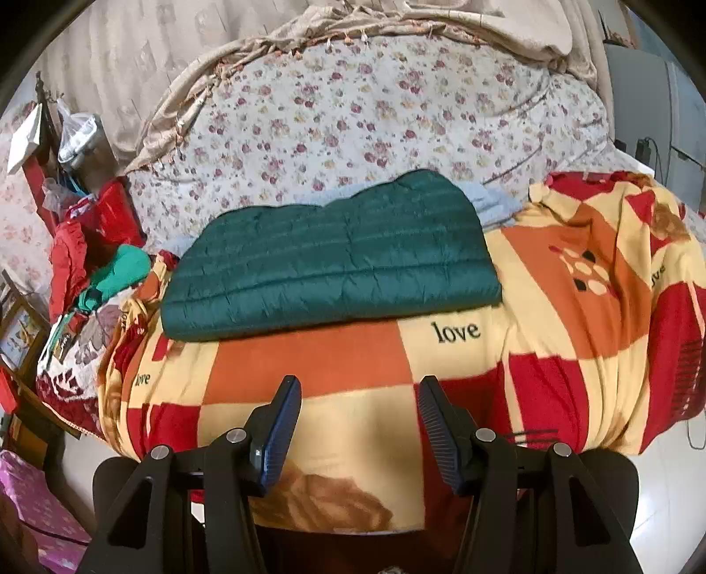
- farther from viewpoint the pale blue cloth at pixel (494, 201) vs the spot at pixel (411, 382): The pale blue cloth at pixel (494, 201).
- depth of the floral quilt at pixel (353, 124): 51.9 cm.
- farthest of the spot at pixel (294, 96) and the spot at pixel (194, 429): The spot at pixel (294, 96).
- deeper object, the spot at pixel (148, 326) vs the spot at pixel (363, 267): The spot at pixel (148, 326).
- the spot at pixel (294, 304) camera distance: 29.1 cm.
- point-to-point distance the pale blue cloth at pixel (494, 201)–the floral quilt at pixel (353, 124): 35.8 cm.
